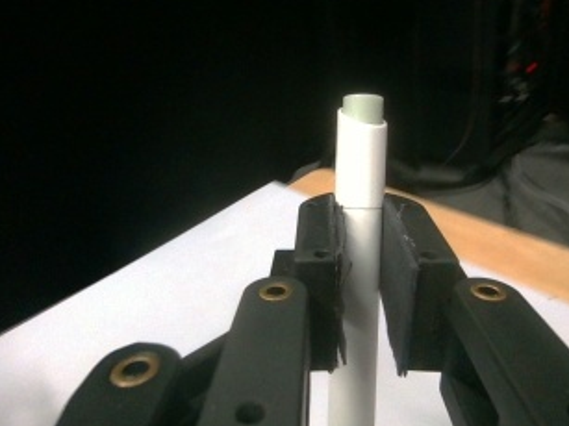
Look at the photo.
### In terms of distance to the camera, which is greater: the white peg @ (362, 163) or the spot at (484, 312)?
The white peg @ (362, 163)

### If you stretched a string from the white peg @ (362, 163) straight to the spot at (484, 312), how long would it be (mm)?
39 mm

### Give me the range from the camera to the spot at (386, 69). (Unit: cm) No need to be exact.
144 cm

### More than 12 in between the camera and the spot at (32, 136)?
Yes

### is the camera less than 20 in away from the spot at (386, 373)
Yes

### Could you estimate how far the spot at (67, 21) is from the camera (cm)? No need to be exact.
68 cm

